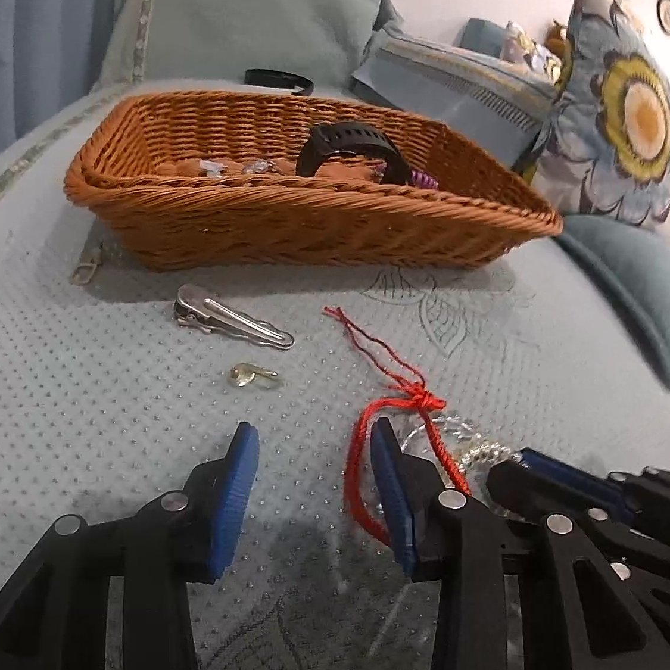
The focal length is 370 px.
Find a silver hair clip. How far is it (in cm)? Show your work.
Pixel: (196, 308)
Opposite edges: (175, 301), (291, 336)
Size in the image = sqrt((291 - 175)^2 + (336 - 301)^2) = 121 px
Actual size: about 5.4 cm
Depth = focal length * actual size / size in the image = 370 * 5.4 / 121 = 16.5 cm
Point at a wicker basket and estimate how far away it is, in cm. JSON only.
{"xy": [233, 220], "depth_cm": 14.7}
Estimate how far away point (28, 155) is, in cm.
27.8
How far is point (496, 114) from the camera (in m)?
0.451
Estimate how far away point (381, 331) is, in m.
0.176
